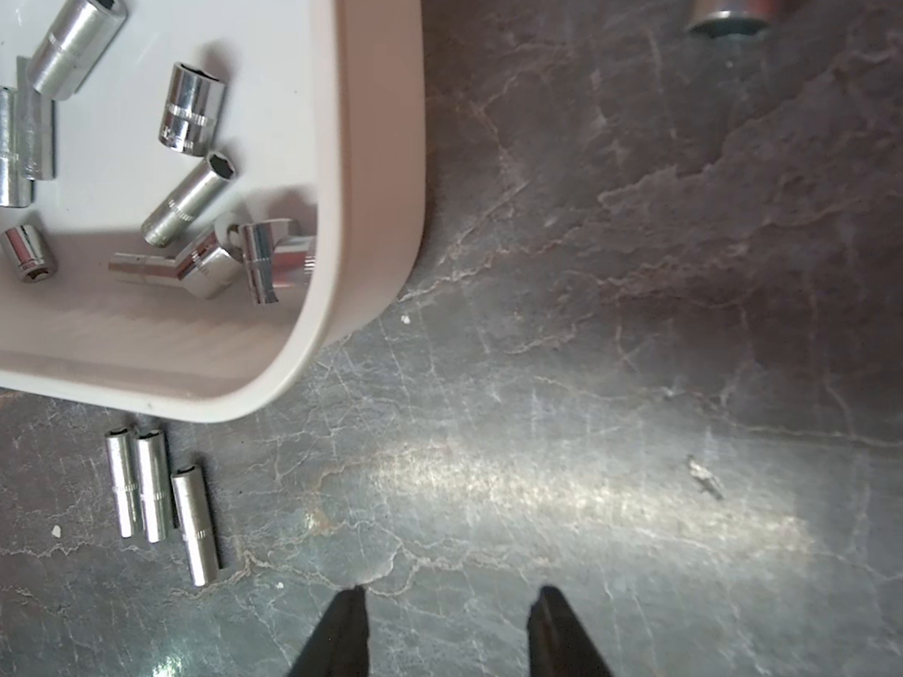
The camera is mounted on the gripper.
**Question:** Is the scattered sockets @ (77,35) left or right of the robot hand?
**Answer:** left

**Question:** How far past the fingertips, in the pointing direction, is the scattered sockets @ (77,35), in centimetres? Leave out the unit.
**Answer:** 17.3

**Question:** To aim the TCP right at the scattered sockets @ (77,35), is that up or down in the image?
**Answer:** up

